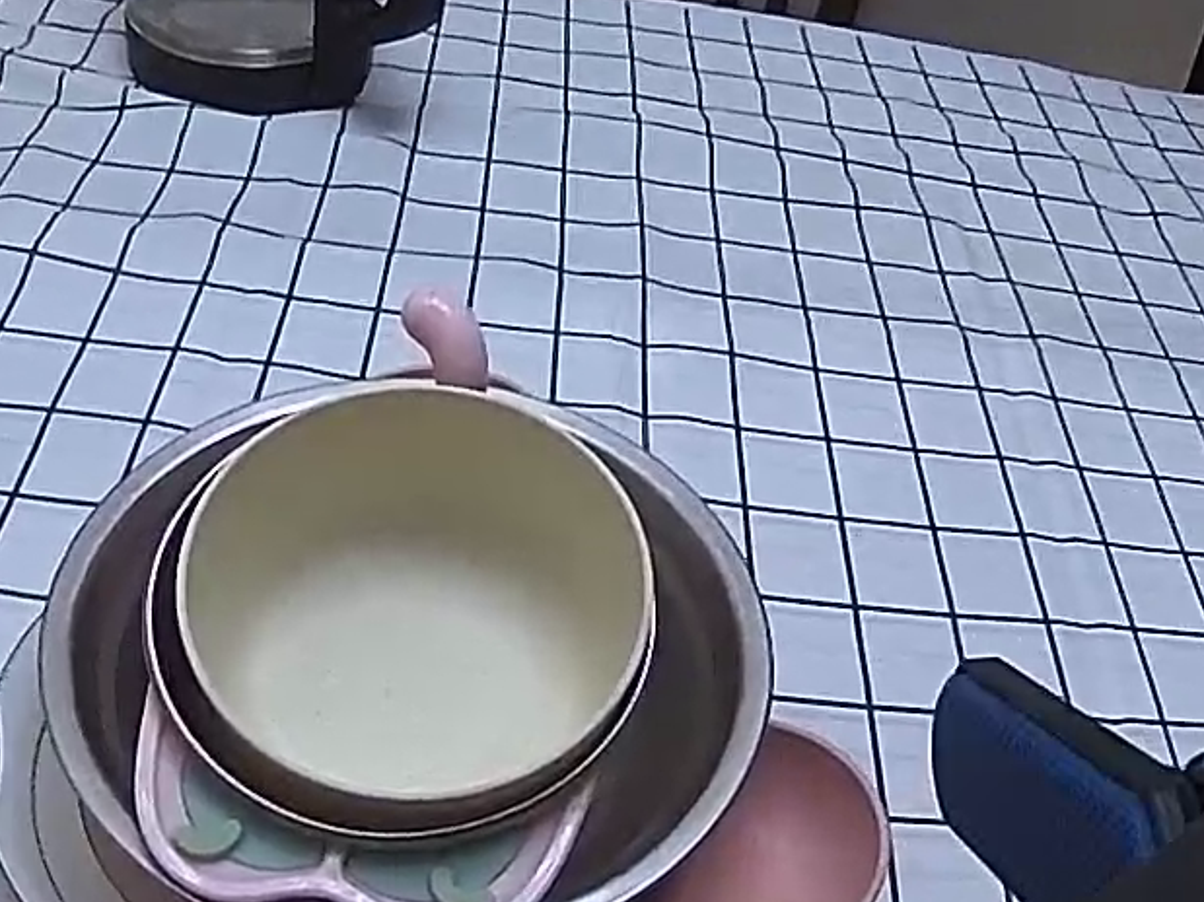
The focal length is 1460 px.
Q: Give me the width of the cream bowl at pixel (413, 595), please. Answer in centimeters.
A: 11.2 cm
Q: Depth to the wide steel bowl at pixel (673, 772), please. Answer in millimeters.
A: 335 mm
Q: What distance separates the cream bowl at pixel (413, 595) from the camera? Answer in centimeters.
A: 37.2 cm
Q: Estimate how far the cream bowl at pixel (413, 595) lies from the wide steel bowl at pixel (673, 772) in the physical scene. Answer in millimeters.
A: 82 mm
